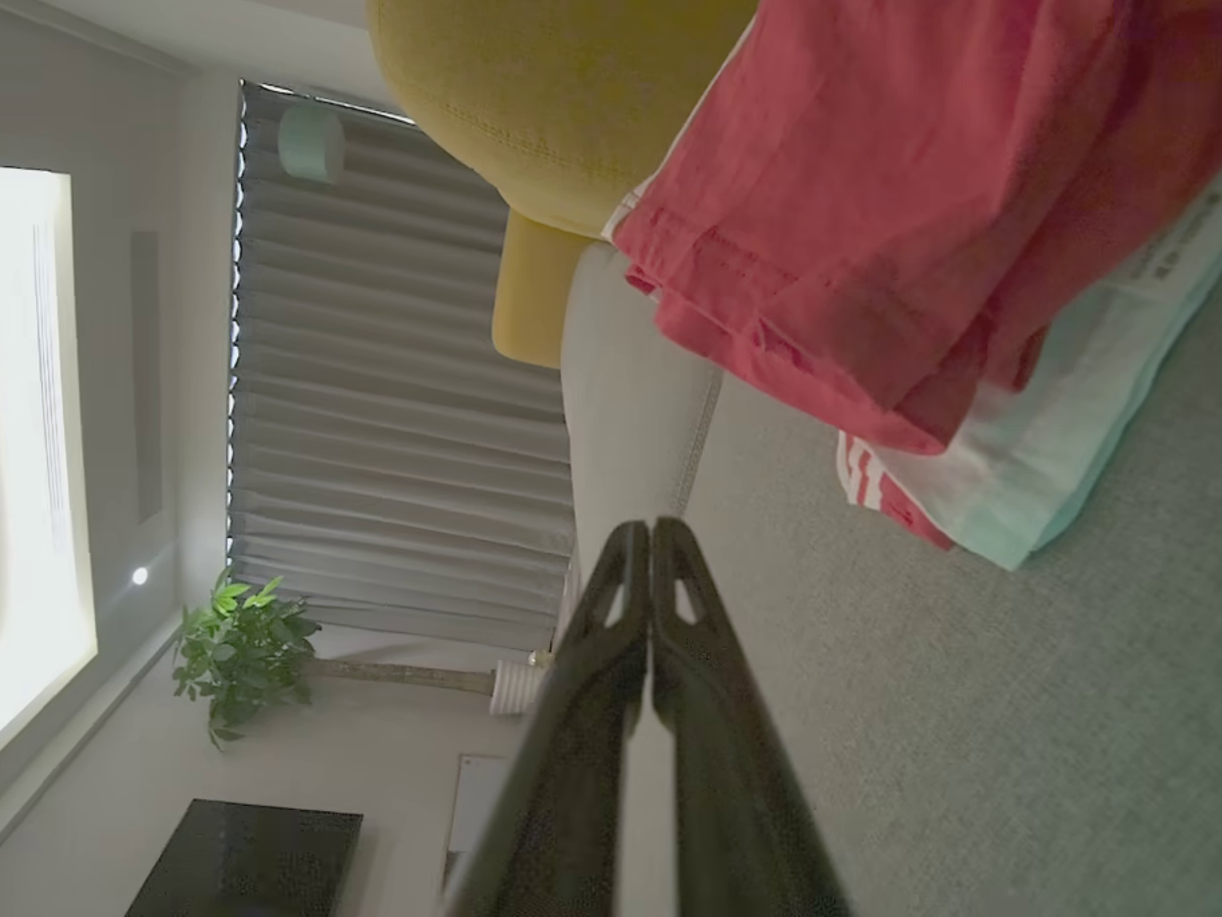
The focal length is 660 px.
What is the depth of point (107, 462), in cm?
312.8
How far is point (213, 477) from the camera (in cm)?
384.8
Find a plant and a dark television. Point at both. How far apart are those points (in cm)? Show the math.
Plant: at (246, 651), depth: about 331.9 cm
Dark television: at (252, 861), depth: about 260.0 cm
Difference across the image: about 80.5 cm
Depth difference = 331.9 - 260.0 = 71.9 cm
Straight-line distance = sqrt(difference across the image^2 + depth difference^2) = sqrt(80.5^2 + 71.9^2) = 107.9 cm
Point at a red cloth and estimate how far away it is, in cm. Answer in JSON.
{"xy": [979, 109], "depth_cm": 12.9}
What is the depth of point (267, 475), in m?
3.912
